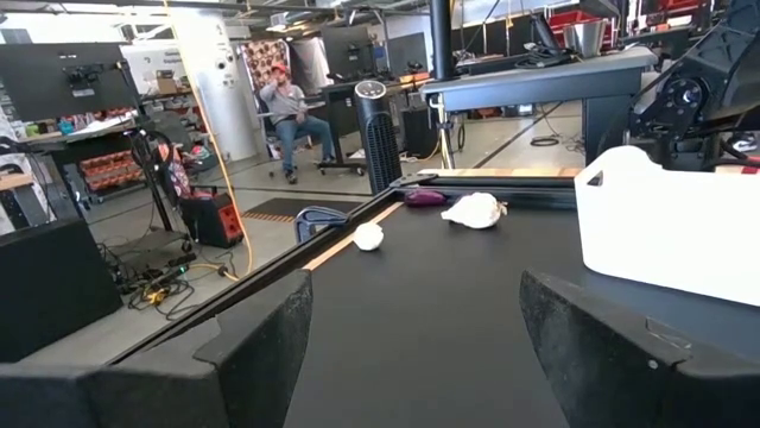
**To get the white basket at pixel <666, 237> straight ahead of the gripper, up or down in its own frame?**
down

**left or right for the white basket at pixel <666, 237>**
right

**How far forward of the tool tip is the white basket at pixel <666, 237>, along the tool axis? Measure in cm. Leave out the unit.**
17.2

